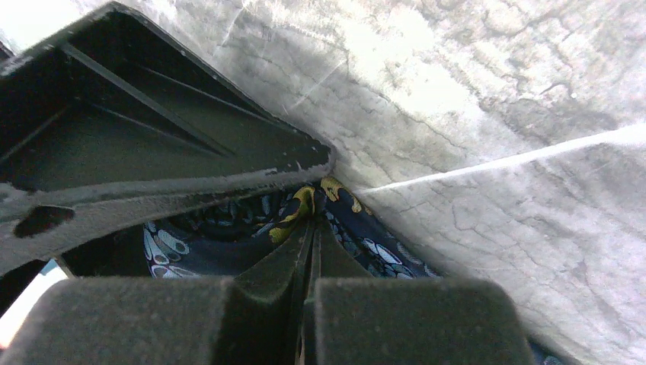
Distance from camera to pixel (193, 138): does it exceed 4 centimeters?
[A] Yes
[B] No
A
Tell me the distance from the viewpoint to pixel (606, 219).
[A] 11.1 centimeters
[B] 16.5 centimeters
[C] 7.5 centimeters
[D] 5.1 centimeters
C
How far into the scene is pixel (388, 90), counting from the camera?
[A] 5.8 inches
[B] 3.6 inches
B
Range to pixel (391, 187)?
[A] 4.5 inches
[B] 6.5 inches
A
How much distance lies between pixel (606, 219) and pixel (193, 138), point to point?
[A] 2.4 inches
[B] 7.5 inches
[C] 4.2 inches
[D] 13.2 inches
C
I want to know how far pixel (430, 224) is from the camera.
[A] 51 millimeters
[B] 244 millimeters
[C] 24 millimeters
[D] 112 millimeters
D
